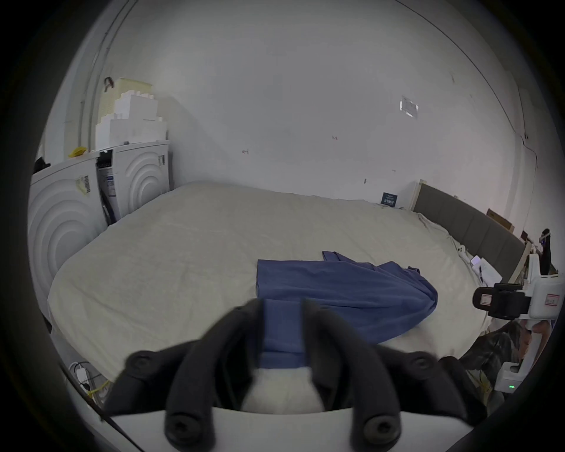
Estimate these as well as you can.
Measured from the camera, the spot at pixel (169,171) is 116.4 cm away.
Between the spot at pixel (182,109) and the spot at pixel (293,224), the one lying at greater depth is the spot at pixel (182,109).
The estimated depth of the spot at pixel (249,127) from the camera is 106.2 cm.
